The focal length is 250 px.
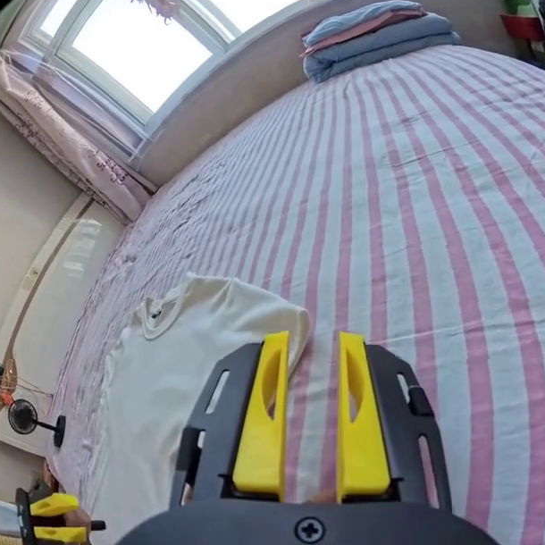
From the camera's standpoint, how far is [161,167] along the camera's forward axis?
1914 millimetres

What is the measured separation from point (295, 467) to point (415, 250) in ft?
0.741

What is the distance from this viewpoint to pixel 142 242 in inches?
49.47

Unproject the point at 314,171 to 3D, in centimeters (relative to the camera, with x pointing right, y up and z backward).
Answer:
(7.1, 18.4, -44.4)

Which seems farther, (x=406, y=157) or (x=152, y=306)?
(x=152, y=306)

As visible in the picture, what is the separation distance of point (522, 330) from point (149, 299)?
27.77 inches

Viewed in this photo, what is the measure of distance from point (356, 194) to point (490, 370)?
26.8 centimetres

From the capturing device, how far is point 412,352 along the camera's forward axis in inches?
6.39

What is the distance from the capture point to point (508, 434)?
3.27 inches

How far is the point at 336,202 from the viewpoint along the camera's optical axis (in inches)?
13.48

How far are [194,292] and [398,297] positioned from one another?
1.163 feet

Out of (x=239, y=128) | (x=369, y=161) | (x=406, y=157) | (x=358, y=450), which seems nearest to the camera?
(x=358, y=450)

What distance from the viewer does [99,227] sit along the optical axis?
1911 mm

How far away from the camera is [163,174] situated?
6.441 ft

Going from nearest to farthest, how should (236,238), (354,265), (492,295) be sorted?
(492,295) < (354,265) < (236,238)

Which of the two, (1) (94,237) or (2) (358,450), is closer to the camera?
(2) (358,450)

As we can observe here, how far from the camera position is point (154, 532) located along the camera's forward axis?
0.105 feet

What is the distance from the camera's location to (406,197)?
26.4 cm

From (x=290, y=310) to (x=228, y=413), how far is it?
0.597 feet

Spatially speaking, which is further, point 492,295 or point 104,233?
point 104,233

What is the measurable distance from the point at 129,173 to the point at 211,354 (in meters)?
2.179

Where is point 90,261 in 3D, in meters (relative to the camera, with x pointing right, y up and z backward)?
(-1.473, 0.173, -1.794)

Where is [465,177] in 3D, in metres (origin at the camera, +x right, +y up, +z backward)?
(0.206, 0.121, -0.225)
